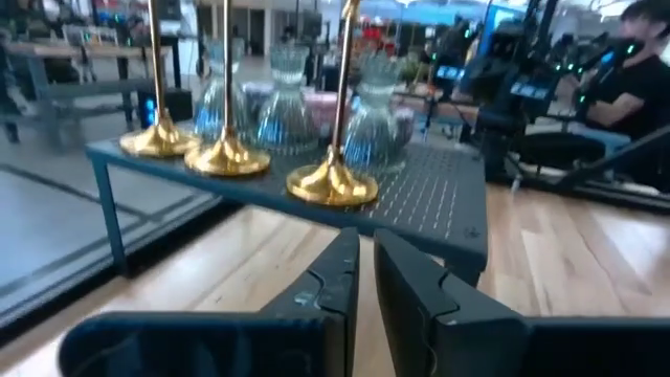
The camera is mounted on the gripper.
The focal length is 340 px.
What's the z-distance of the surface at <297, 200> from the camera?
About 22.1 centimeters
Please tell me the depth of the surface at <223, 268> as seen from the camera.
About 35.6 centimeters
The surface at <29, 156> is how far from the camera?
About 270.2 centimeters
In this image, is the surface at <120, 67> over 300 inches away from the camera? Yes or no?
No
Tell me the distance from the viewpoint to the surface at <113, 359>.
About 3.5 centimeters
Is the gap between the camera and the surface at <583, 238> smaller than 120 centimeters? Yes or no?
Yes
